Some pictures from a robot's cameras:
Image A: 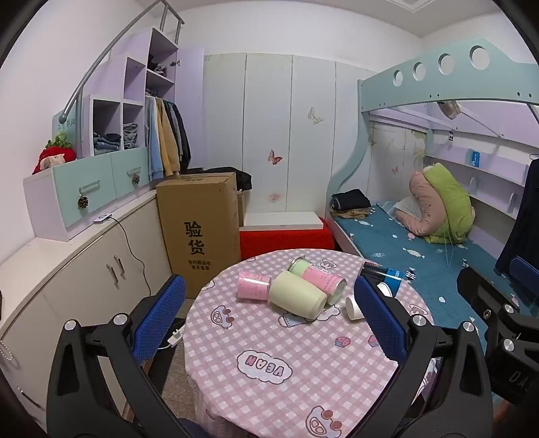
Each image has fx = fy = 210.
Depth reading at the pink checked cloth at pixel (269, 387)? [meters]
0.247 metres
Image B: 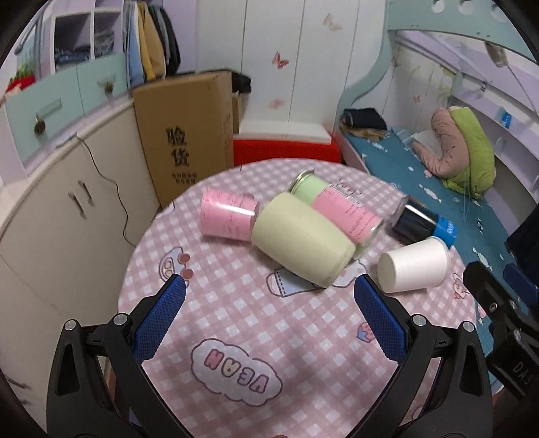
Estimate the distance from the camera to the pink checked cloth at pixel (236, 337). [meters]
0.191 metres
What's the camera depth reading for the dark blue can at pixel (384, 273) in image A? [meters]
0.425 metres
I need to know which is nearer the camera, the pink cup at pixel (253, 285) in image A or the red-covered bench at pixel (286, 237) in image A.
The pink cup
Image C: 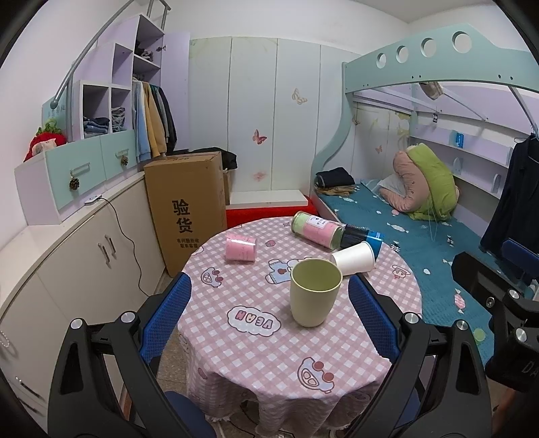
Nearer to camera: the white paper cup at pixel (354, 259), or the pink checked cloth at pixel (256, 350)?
The pink checked cloth
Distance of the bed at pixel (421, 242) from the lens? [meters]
1.020 metres
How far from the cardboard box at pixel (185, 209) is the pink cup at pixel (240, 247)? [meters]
0.832 metres
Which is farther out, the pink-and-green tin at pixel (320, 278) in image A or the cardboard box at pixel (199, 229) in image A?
The cardboard box
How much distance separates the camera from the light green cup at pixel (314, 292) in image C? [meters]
0.265 metres
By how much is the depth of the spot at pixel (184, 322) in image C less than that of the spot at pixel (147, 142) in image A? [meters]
0.775 metres
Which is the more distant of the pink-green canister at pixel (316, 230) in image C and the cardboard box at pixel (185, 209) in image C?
The cardboard box
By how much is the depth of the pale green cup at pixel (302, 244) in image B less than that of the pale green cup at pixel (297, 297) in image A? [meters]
0.169 metres
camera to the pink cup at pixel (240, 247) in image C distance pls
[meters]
0.462 metres
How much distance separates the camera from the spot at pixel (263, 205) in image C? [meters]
1.644 metres
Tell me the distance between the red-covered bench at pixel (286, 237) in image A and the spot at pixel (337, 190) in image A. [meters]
0.690 metres
